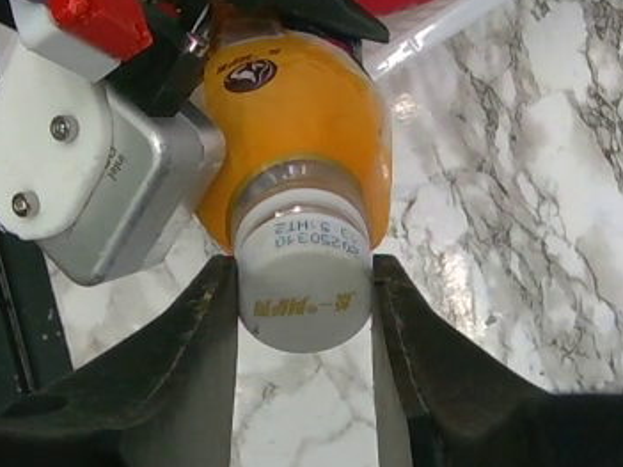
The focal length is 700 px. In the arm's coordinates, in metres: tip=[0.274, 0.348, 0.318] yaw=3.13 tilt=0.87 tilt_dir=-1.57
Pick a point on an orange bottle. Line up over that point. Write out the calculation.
Orange bottle: at (291, 112)
Going straight down, the gripper lands at: (308, 269)
Error right in the image ≈ -0.004 m
Error up in the image ≈ 0.036 m
Image right, in the arm's axes = (cos(yaw), sin(yaw)) = (cos(3.13), sin(3.13)) = (-1.000, 0.012)
Image up, in the arm's axes = (-sin(yaw), cos(yaw)) = (-0.012, -1.000)
Move = error right · image right + error up · image up = -0.004 · (-1.000, 0.012) + 0.036 · (-0.012, -1.000) = (0.004, -0.036) m
Goal = tip + move = (0.274, 0.348) + (0.004, -0.036) = (0.278, 0.312) m
Distance to move = √(0.004² + (-0.036)²) = 0.036 m
Lined up to begin with (within 0.02 m)? 0.036 ≥ 0.02, so no
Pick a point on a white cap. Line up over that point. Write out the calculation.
White cap: at (302, 254)
Going straight down, the gripper lands at: (308, 269)
Error right in the image ≈ 0.000 m
Error up in the image ≈ 0.005 m
Image right, in the arm's axes = (cos(yaw), sin(yaw)) = (cos(3.13), sin(3.13)) = (-1.000, 0.012)
Image up, in the arm's axes = (-sin(yaw), cos(yaw)) = (-0.012, -1.000)
Move = error right · image right + error up · image up = 0.000 · (-1.000, 0.012) + 0.005 · (-0.012, -1.000) = (0.000, -0.005) m
Goal = tip + move = (0.274, 0.348) + (0.000, -0.005) = (0.274, 0.343) m
Distance to move = √(0.000² + (-0.005)²) = 0.005 m
Lined up to begin with (within 0.02 m)? 0.005 < 0.02, so yes
